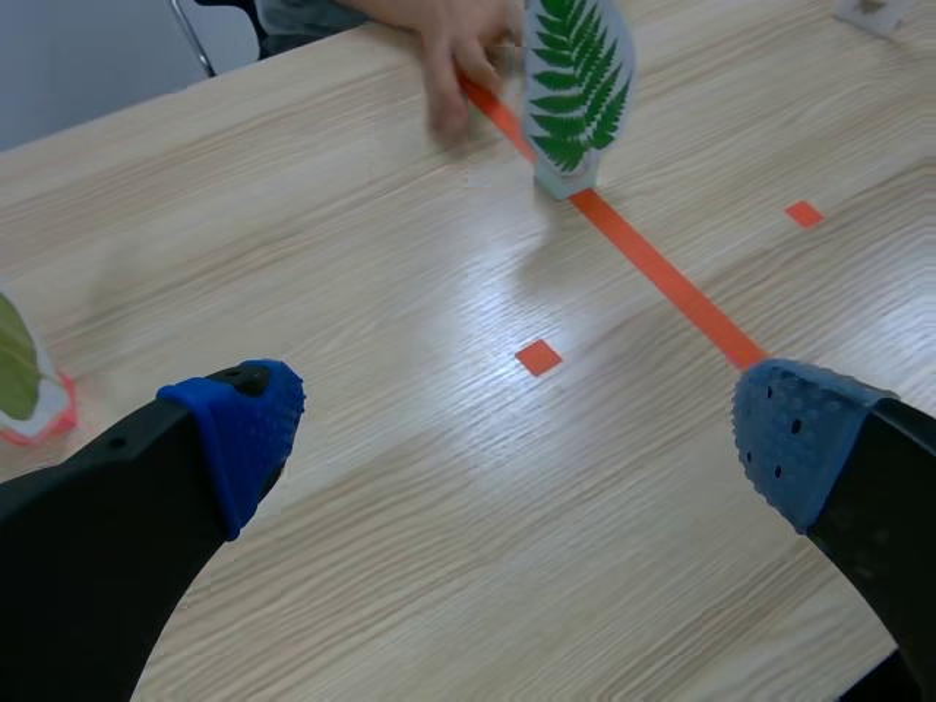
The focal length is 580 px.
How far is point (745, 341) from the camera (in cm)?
33.8
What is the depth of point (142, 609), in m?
0.078
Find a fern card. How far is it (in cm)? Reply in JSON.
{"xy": [579, 59], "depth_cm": 32.0}
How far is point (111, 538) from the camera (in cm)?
7.2
